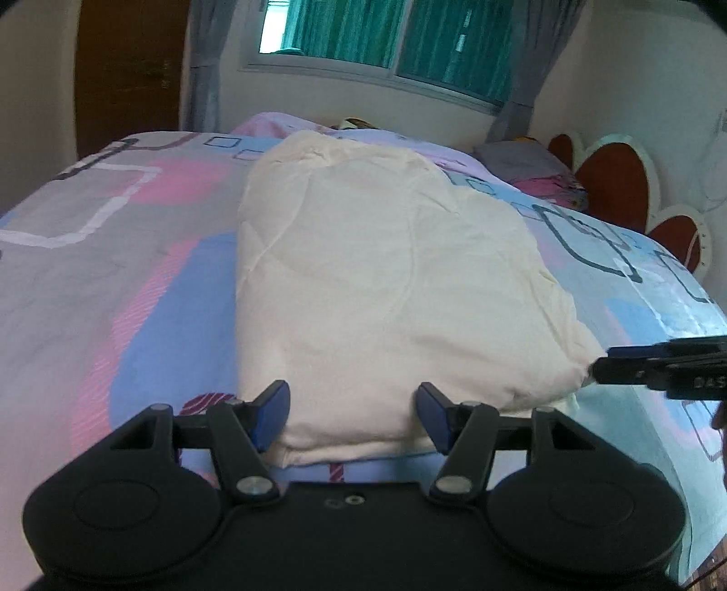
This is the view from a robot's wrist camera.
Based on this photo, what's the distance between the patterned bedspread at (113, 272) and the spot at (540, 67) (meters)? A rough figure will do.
2.31
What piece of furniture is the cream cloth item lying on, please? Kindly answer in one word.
Bed
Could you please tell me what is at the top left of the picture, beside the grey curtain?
A brown door
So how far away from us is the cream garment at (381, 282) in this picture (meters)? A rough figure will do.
0.18
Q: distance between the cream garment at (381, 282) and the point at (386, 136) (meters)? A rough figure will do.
0.80
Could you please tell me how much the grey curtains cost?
I'm afraid the photo can't show what the curtains cost.
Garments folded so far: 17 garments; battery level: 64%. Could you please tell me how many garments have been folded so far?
17 garments
